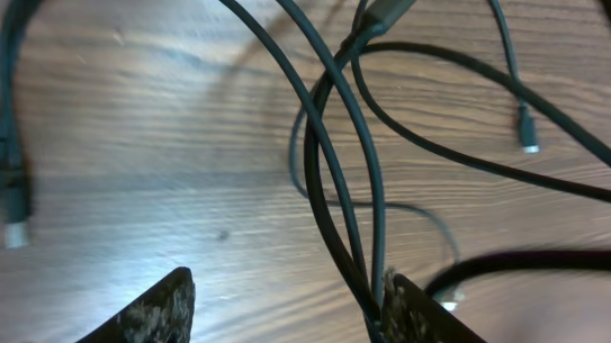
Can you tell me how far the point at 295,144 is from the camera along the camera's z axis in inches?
8.93

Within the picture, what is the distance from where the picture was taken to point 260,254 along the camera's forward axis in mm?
243

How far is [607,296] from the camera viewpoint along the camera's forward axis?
481mm

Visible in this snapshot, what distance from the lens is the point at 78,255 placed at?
0.195 meters

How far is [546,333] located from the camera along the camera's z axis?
447mm

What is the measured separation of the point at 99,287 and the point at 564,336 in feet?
1.744

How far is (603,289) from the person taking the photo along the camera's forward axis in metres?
0.472

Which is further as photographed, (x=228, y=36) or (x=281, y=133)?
(x=281, y=133)

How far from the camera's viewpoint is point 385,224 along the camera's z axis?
0.277 m

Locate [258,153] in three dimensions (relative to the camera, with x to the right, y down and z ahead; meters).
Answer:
(-0.028, -0.011, 0.218)

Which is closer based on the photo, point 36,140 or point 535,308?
point 36,140

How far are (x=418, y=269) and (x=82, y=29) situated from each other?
28.9 cm

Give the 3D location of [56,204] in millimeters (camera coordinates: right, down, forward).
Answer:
(-127, 17, 182)

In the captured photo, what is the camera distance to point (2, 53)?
152mm

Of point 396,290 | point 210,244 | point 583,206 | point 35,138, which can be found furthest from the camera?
point 583,206

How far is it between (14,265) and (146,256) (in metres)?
0.064

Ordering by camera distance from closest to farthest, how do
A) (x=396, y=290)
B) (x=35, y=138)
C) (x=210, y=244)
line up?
(x=396, y=290)
(x=35, y=138)
(x=210, y=244)

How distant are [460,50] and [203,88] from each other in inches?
7.05

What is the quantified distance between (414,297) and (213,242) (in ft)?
0.552

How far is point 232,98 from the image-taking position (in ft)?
0.660

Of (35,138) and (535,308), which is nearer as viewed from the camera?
(35,138)

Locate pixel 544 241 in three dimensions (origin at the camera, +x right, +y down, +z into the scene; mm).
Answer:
(242, 71, 379)

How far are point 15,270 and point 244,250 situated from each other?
0.123 m
